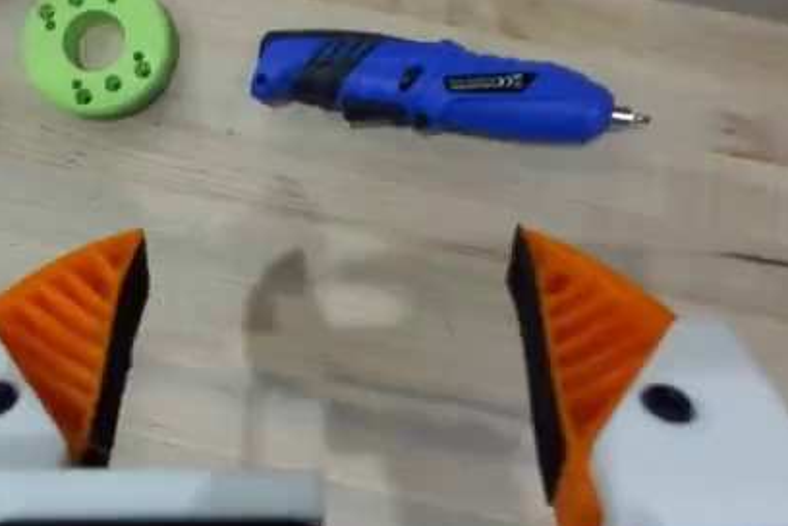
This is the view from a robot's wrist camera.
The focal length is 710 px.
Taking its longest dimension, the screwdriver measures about 21 centimeters.
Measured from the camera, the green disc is 44 centimeters away.
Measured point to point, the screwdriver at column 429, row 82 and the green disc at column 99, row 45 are 20 centimeters apart.
